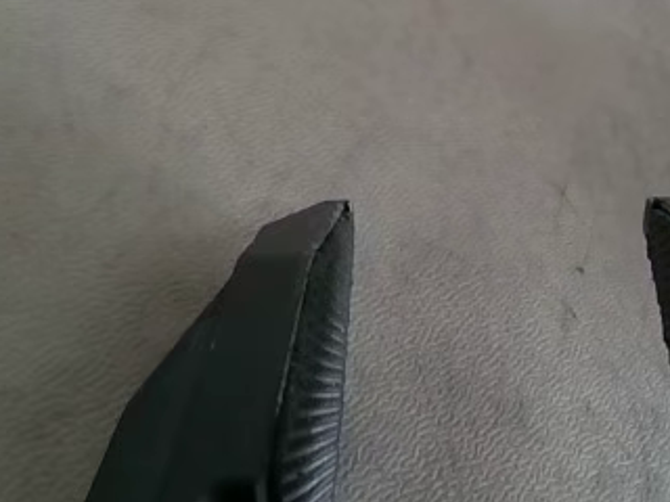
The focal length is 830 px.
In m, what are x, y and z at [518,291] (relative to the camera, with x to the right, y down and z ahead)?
(0.028, 0.006, 0.126)

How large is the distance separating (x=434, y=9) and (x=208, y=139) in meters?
0.063

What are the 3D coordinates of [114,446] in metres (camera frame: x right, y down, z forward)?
(-0.018, 0.016, 0.072)

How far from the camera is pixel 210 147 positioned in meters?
0.114

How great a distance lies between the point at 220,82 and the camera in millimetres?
121

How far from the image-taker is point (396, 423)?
10.4cm

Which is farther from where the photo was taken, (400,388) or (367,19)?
(367,19)

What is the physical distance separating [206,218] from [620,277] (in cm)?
7.4

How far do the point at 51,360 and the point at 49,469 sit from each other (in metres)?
0.011

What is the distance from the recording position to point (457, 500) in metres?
0.102

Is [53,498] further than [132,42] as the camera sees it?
No

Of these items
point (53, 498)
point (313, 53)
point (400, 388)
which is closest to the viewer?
point (53, 498)

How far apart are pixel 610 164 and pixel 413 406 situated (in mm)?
77

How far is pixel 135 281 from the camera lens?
99mm

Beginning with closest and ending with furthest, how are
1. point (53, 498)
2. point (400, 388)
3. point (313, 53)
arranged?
point (53, 498) < point (400, 388) < point (313, 53)

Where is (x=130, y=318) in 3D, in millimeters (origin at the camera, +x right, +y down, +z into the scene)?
(-23, 7, 96)

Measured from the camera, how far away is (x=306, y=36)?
134 mm

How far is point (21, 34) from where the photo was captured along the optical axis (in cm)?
11.0

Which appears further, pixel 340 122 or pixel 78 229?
pixel 340 122

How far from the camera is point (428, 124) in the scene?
0.448 ft

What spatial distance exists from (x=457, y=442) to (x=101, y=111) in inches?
2.47

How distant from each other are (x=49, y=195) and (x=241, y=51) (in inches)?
1.59

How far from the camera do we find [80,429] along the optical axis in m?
0.088
